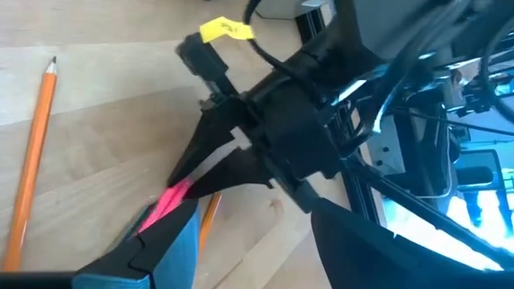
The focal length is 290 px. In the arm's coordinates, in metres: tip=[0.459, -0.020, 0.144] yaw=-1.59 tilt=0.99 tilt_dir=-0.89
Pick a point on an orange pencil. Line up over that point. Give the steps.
Orange pencil: pixel (23, 203)
Where the gripper would land: (88, 219)
Gap right in the picture ~ -0.039 m
Gap up in the picture ~ 0.009 m
Picture right, in the arm's axes = (cos(yaw), sin(yaw)) = (cos(-1.59), sin(-1.59)) = (-0.019, -1.000)
Picture up, in the arm's axes = (-sin(yaw), cos(yaw)) = (1.000, -0.019)
Move = gap right * picture right + gap up * picture up = -0.039 * (-0.019, -1.000) + 0.009 * (1.000, -0.019) = (0.010, 0.039) m
Target = tip + move = (0.459, -0.020) + (0.010, 0.039) = (0.469, 0.019) m
Distance to move = sqrt(0.010**2 + 0.039**2) = 0.040 m
Lined up already (within 0.02 m)? 0.040 >= 0.02, so no
